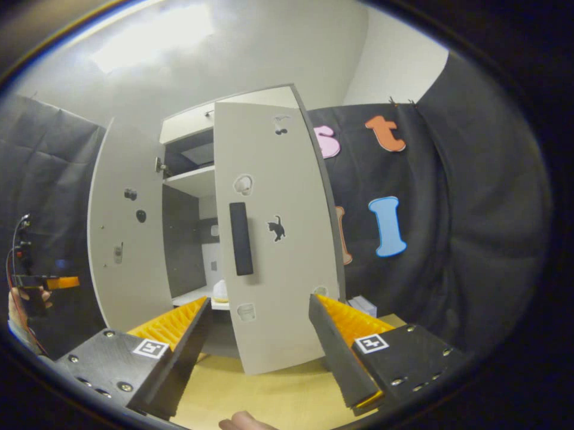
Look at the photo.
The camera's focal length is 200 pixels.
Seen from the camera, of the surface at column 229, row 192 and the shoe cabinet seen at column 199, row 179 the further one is the shoe cabinet seen at column 199, row 179.
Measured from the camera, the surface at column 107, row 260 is ten inches away.
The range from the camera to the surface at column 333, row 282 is seventeen inches.
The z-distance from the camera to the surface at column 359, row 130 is thirty-nine inches.
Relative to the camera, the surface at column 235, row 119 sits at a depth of sixteen inches.
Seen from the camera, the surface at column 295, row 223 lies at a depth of sixteen inches.
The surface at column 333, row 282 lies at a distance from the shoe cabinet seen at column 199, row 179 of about twenty-two inches.
